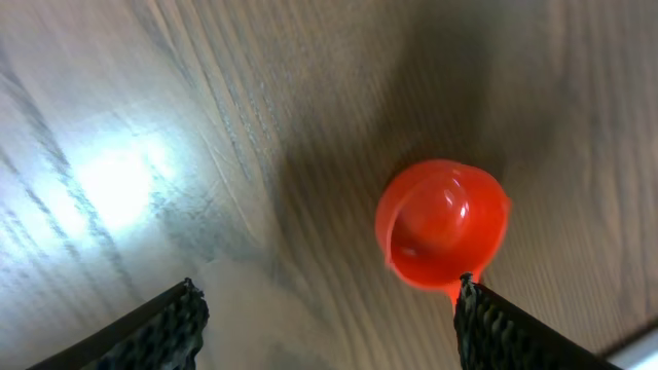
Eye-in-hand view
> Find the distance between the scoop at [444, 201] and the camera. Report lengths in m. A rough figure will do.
0.18 m
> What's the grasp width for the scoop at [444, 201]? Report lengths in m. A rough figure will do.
0.07 m
